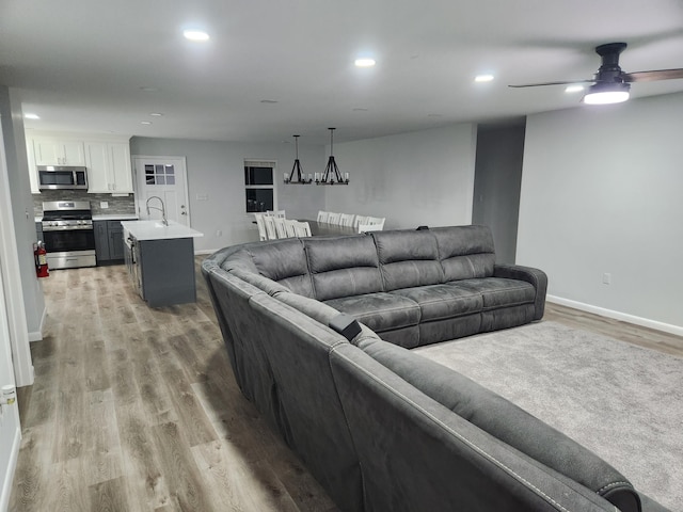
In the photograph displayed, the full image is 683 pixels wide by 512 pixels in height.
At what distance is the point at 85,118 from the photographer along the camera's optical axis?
5652 millimetres

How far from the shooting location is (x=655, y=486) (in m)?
2.07

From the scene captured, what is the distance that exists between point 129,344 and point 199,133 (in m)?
4.78

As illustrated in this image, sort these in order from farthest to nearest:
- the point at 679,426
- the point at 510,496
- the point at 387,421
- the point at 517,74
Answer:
the point at 517,74
the point at 679,426
the point at 387,421
the point at 510,496

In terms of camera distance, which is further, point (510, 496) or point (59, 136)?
point (59, 136)

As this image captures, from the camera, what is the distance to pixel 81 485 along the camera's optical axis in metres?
2.06

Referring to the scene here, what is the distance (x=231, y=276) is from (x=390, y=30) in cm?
172

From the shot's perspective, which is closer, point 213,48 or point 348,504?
point 348,504

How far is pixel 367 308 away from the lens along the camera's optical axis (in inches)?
137

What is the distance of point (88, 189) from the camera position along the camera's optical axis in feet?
24.4

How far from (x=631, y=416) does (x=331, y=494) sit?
6.86ft

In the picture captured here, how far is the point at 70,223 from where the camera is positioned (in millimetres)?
7125

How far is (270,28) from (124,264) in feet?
21.6

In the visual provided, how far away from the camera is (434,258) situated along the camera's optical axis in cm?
445

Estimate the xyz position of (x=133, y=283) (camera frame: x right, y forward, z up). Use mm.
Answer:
(-2943, 5941, -386)

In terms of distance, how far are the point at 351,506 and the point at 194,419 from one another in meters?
1.36

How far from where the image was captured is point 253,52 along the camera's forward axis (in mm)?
2871

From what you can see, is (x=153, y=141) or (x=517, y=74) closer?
(x=517, y=74)

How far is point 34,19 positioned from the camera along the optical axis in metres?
2.29

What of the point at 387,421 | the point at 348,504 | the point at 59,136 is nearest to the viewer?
the point at 387,421

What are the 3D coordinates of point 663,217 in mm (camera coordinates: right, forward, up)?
(3264, 4250, 395)

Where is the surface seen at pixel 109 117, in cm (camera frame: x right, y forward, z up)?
(-308, 557, 184)

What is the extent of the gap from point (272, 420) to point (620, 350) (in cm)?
323
